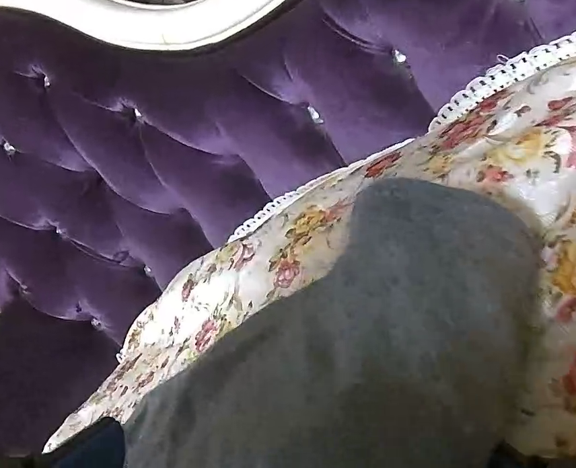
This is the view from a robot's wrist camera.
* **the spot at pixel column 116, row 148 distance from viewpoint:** 19.3 inches
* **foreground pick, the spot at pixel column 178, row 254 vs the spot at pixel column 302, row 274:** The spot at pixel column 302, row 274
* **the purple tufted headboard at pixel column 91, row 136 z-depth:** 19.3 inches
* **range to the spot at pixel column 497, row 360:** 5.1 inches
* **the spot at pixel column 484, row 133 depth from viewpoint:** 9.2 inches
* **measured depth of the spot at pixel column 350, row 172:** 13.7 inches
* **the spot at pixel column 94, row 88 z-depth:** 18.5 inches
